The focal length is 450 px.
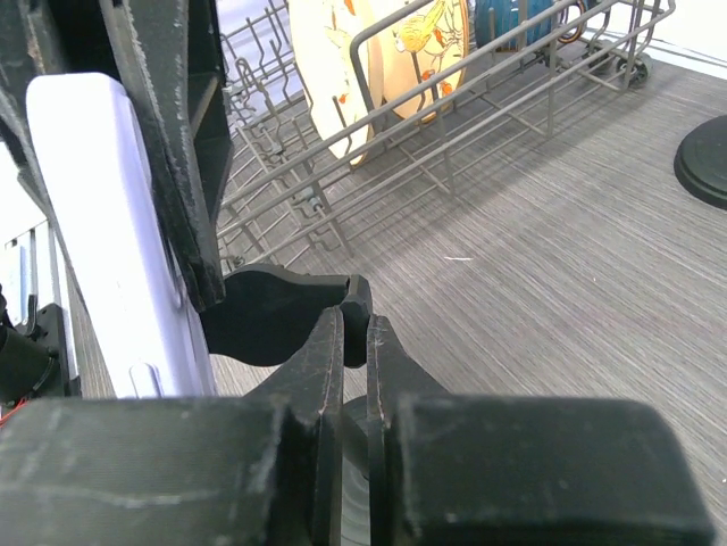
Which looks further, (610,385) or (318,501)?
(610,385)

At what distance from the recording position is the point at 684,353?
0.301m

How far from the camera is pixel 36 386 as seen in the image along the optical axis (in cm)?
44.5

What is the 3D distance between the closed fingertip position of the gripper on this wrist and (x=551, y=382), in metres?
0.223

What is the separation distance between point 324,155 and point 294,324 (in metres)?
0.408

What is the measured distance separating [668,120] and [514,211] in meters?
0.179

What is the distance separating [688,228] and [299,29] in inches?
16.62

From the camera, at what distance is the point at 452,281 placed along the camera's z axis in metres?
0.392

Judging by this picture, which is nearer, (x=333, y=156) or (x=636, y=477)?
(x=636, y=477)

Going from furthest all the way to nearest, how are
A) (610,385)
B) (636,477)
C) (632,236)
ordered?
(632,236), (610,385), (636,477)

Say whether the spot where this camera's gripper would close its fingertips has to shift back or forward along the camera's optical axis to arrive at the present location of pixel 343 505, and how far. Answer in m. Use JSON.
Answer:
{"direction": "forward", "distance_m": 0.149}

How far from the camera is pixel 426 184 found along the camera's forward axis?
472 millimetres

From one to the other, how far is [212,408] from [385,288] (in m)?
0.376

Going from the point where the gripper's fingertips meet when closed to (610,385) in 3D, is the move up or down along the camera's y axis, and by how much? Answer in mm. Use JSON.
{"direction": "down", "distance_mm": 59}

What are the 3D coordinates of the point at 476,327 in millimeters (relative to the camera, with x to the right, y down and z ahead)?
(90, 44, 359)

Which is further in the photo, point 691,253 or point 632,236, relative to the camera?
point 632,236

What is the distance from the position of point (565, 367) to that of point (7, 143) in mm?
331

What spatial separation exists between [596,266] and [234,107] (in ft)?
1.726

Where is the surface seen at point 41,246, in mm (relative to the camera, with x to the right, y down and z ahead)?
(-466, -38, 634)

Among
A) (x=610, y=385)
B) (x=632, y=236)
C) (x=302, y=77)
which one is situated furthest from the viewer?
(x=302, y=77)

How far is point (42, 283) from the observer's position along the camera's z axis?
577 millimetres

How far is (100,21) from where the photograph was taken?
0.122 m

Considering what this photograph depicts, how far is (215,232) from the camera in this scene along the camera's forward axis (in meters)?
0.112

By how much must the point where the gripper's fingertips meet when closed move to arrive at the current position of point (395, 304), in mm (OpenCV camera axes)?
(30, 10, 246)

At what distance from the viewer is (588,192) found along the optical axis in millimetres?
404

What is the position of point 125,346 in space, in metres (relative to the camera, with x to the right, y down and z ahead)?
(-0.042, 0.013, 0.077)

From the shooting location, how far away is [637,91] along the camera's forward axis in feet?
1.513
